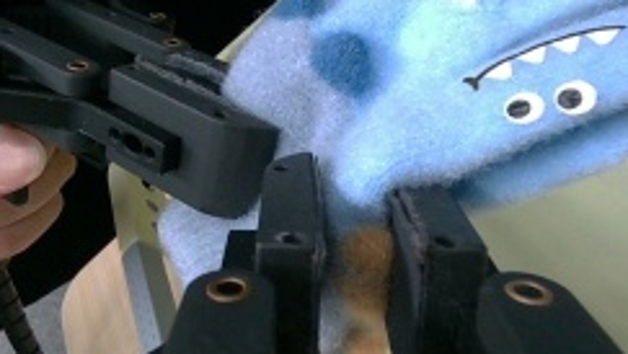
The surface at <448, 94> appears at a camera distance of 10.9 centimeters.
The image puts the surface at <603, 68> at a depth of 9.8 centimeters.
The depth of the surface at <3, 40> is 12.4 centimeters.
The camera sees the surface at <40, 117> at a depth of 12.2 centimeters.
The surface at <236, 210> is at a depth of 12.3 centimeters.
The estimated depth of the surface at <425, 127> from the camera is 10.6 centimeters.
